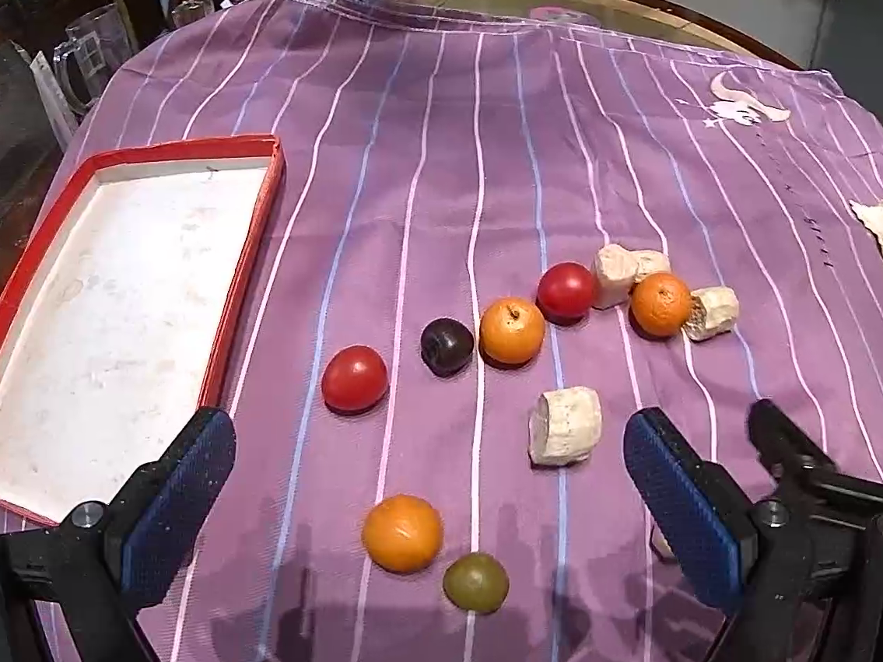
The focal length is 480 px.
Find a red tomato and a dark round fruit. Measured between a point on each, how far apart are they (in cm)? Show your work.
Red tomato: pixel (352, 383), depth ≈ 22.0 cm
Dark round fruit: pixel (447, 345), depth ≈ 23.7 cm
Offset in the image plane ≈ 4.8 cm
Depth offset = 23.7 - 22.0 = 1.7 cm
Total distance = √(offset in the image plane² + depth offset²) = √(4.8² + 1.7²) = 5.1 cm
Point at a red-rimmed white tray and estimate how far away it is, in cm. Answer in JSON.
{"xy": [106, 338], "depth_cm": 25.8}
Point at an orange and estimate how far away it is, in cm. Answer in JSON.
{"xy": [404, 527], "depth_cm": 17.1}
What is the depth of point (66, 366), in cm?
24.4
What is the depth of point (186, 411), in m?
0.229
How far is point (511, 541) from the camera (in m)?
0.189
